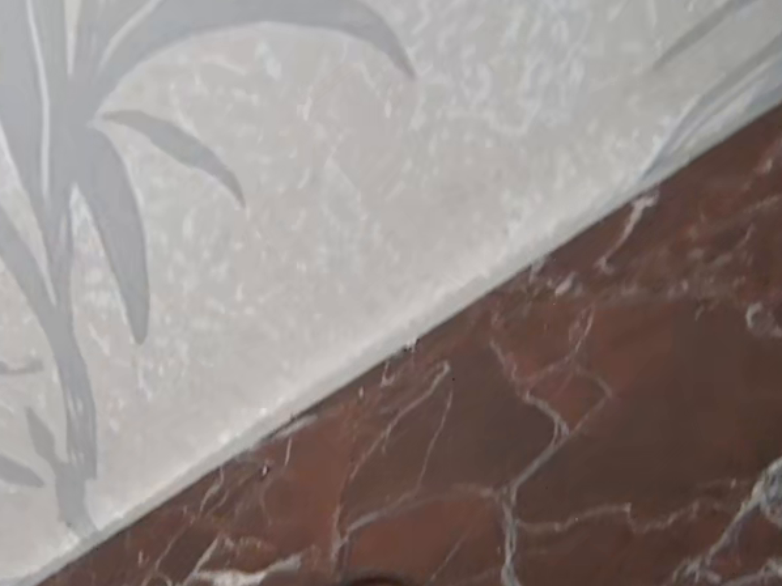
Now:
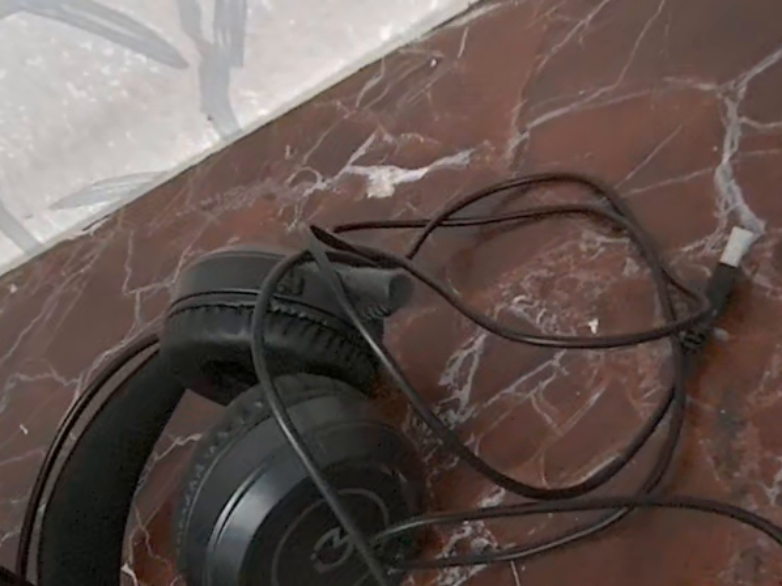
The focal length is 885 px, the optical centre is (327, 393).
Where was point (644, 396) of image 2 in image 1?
out of view
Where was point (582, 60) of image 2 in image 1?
[387, 468]
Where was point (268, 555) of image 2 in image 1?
out of view
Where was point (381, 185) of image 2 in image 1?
out of view
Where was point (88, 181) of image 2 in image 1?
out of view
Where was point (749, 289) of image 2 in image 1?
out of view
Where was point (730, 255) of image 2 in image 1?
out of view
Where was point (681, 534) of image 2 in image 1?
out of view
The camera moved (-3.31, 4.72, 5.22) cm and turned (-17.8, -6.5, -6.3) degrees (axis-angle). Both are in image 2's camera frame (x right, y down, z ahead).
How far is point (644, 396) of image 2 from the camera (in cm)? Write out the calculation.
Same point in image 1: out of view, so can't triangulate
Estimated depth ≈ 35.2 cm
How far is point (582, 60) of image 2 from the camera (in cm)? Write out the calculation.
Same point in image 1: (387, 468)
Lens distortion: small, but non-square pixels can throw off triangulation
Estimated depth ≈ 45.4 cm
